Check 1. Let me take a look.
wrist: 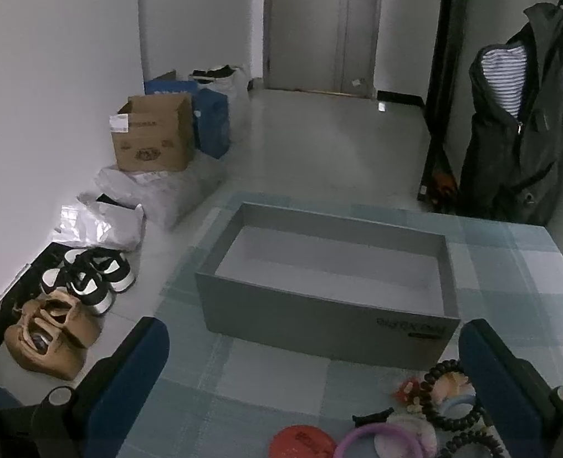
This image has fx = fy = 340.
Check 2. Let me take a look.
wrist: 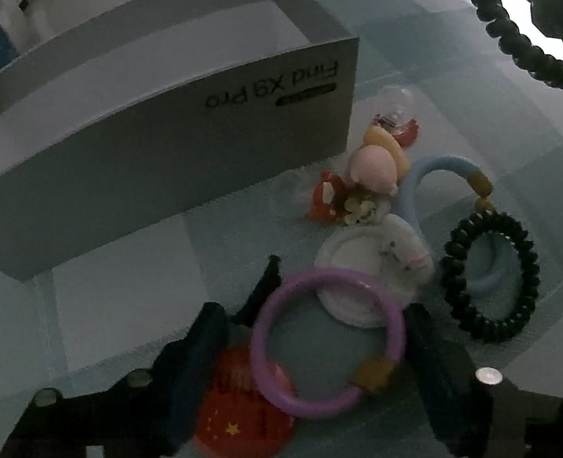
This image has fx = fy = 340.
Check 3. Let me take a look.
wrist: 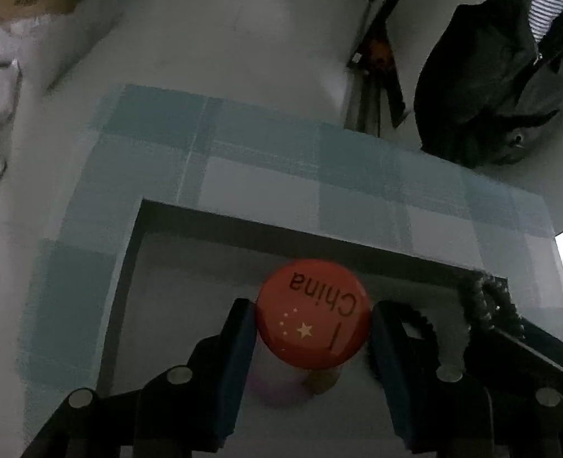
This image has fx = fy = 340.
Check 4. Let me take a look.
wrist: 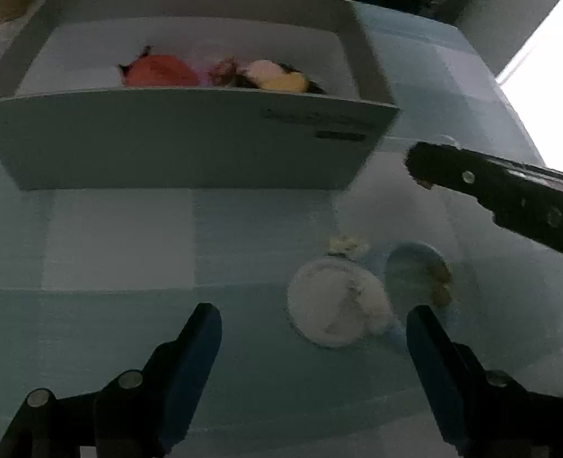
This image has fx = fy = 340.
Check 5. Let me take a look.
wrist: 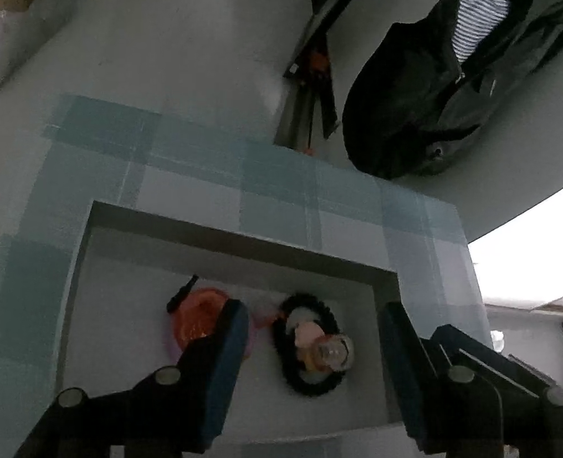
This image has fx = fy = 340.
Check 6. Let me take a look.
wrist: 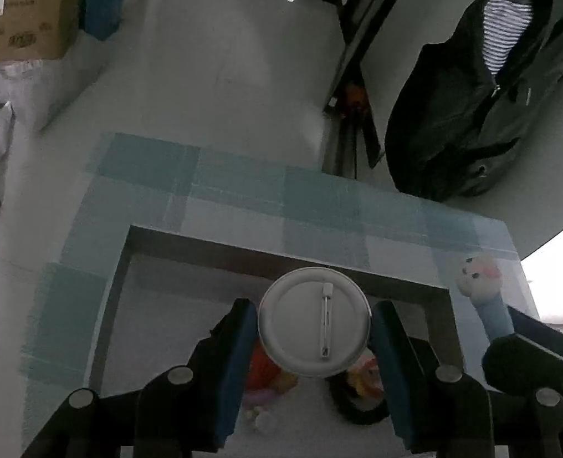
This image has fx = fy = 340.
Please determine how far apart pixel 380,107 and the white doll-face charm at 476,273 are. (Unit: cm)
102.1
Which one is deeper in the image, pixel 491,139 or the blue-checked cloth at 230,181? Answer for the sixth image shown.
pixel 491,139
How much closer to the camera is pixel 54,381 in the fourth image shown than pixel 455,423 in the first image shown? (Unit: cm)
5.7
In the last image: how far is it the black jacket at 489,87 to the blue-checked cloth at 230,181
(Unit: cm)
39.0
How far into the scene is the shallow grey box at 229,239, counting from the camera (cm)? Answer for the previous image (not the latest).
17.0
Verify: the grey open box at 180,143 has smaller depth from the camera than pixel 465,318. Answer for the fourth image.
Yes.
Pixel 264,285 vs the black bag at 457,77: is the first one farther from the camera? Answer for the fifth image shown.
No.
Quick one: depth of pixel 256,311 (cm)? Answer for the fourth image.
14.3
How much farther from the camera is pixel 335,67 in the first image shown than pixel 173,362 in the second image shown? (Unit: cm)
225.7
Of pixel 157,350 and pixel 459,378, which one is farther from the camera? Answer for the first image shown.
pixel 459,378
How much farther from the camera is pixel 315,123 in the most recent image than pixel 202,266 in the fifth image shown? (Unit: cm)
88.6
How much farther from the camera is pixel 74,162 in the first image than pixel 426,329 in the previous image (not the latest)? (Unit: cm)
68.0
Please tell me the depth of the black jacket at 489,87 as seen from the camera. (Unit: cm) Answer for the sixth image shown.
38.8
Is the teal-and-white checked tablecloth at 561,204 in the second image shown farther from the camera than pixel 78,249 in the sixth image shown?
No.
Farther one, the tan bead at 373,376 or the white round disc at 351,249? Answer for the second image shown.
white round disc
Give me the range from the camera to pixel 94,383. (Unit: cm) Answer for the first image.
6.9
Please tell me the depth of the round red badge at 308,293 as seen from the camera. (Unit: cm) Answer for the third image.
12.0
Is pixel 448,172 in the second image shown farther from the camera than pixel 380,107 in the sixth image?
No.
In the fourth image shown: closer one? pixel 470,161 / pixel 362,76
pixel 470,161
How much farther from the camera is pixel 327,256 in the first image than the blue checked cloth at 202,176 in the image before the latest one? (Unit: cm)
5.9
